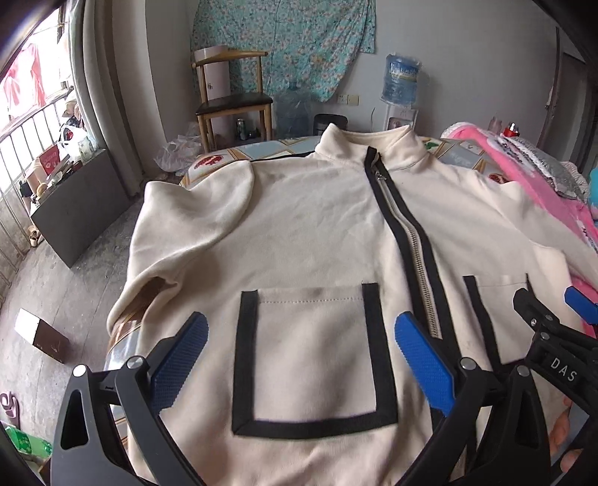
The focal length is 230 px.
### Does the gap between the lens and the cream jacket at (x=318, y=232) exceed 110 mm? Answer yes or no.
Yes.

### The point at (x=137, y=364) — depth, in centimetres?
6.0

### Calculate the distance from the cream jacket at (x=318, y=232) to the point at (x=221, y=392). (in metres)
0.183

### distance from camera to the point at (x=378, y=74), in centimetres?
128.8

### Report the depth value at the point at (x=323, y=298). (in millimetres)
192

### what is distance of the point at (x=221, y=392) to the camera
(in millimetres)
139

